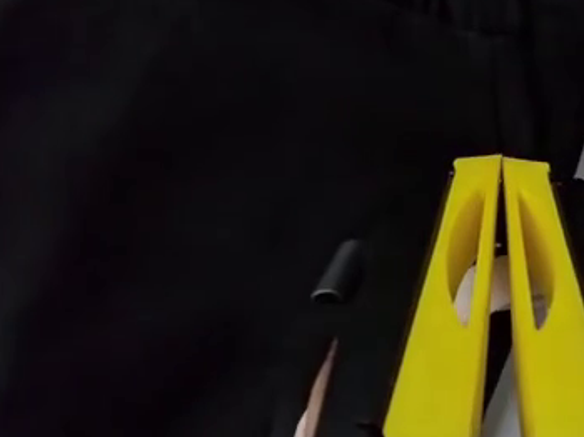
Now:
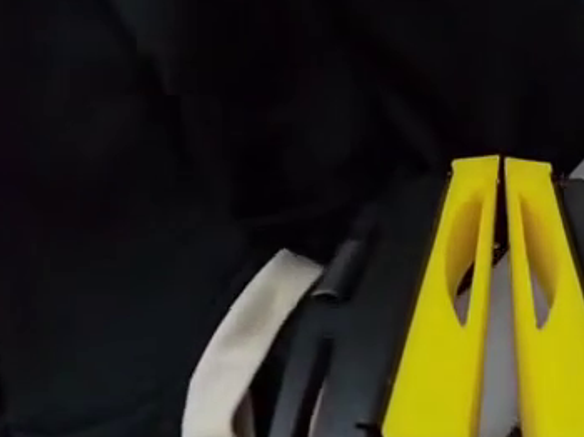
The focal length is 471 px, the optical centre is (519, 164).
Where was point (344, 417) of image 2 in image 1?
on the gripper
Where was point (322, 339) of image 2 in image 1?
on the gripper
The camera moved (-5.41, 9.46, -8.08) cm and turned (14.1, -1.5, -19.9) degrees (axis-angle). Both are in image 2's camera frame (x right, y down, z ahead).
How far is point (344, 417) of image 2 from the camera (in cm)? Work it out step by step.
Same point in image 1: it moves with the camera, so can't triangulate
Depth by eye ≈ 6.1 cm
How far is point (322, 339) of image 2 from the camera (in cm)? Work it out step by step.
Same point in image 1: it moves with the camera, so can't triangulate
Depth by eye ≈ 7.2 cm
